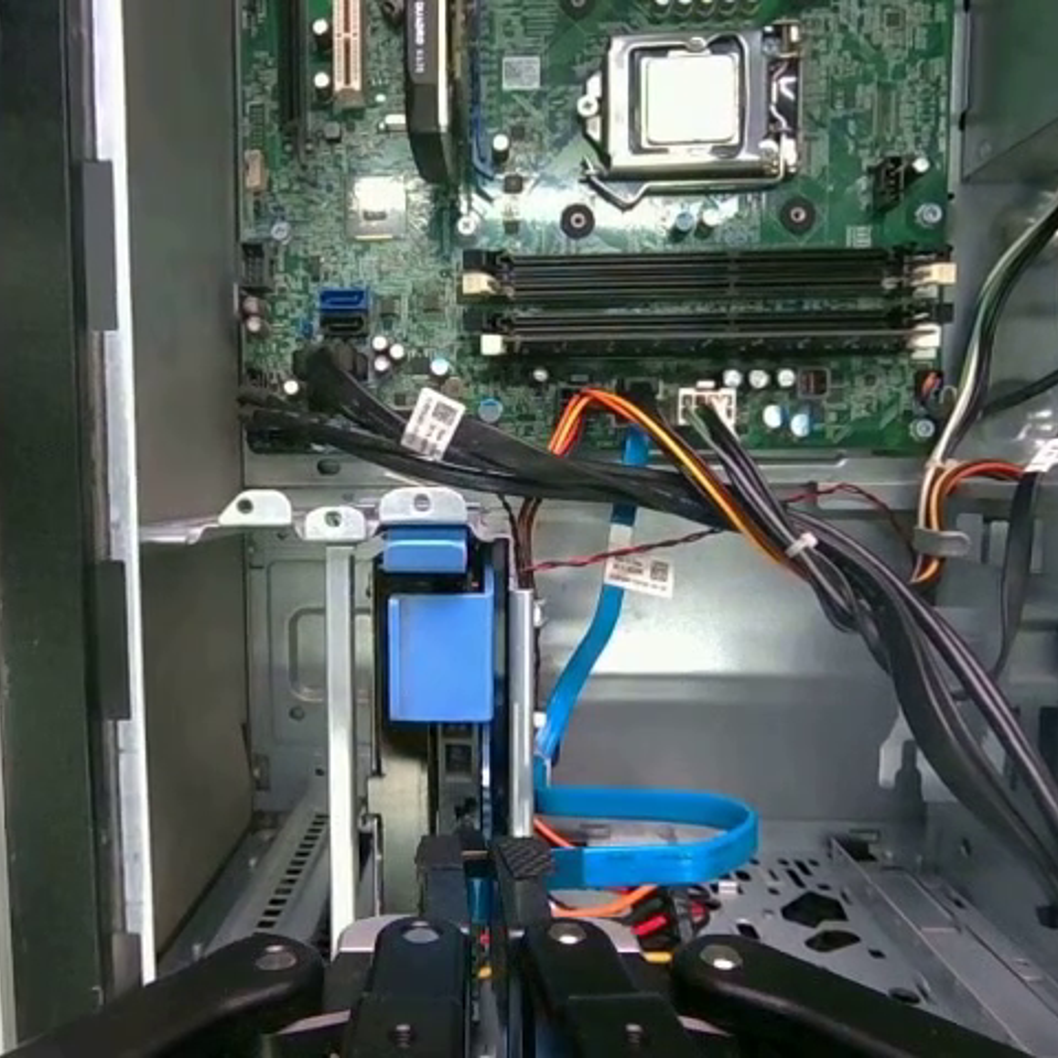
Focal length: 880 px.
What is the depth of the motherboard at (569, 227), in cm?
30.6
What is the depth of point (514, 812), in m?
0.190
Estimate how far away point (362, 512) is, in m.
0.179
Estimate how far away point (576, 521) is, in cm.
32.6
